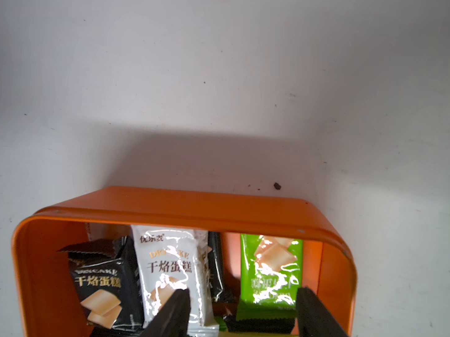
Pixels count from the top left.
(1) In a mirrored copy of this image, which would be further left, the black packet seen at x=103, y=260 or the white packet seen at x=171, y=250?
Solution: the white packet
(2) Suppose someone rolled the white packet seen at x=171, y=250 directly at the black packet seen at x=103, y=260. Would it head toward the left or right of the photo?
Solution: left
